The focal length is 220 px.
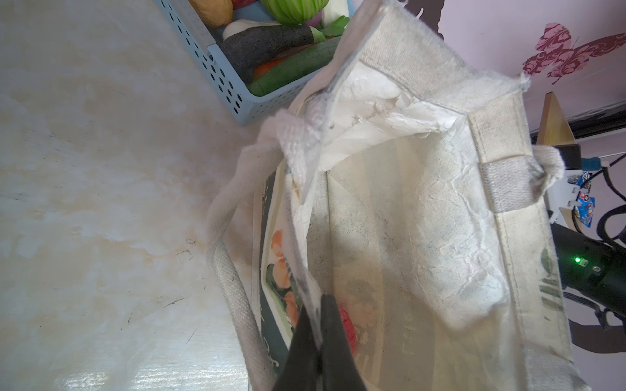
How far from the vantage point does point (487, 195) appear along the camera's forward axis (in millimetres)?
176

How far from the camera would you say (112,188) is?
0.22 meters

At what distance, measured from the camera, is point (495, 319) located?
0.20m

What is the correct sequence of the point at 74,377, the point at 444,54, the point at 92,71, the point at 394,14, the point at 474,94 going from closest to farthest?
the point at 394,14
the point at 444,54
the point at 474,94
the point at 74,377
the point at 92,71

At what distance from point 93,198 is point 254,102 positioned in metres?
0.18

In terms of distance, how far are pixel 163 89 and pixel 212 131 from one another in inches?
2.60

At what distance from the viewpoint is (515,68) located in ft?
1.77

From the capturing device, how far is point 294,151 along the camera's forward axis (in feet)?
0.26

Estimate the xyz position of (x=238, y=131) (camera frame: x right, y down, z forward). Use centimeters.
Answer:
(-10.3, -7.0, 29.1)

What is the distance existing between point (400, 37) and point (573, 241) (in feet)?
1.03

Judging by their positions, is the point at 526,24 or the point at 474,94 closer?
the point at 474,94

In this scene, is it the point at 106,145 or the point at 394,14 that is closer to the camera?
the point at 394,14

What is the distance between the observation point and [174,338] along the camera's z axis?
22.5 centimetres

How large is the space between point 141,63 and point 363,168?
27.7 cm

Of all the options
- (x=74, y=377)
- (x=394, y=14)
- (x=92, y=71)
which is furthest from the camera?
(x=92, y=71)

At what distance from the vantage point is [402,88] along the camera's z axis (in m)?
0.13

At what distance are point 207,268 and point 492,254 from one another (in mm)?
288

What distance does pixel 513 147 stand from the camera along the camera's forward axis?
0.522 feet

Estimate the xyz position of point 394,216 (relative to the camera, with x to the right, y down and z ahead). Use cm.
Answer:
(9.1, 3.2, 25.2)

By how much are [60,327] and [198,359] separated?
12.0cm

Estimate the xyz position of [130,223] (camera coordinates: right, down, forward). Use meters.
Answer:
(-0.189, 0.035, 0.222)

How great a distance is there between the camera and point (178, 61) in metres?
0.27

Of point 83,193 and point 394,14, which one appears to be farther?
point 83,193
